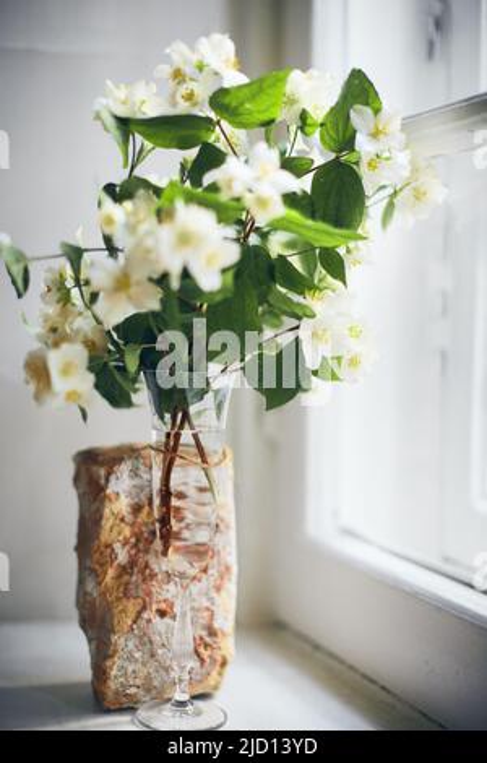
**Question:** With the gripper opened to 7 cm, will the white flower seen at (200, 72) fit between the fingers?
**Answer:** Yes.

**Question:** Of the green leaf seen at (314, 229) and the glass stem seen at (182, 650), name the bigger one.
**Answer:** The glass stem.

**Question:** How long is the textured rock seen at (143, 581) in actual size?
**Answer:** Approx. 17.5 cm.

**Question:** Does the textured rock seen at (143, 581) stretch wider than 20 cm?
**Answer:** No.

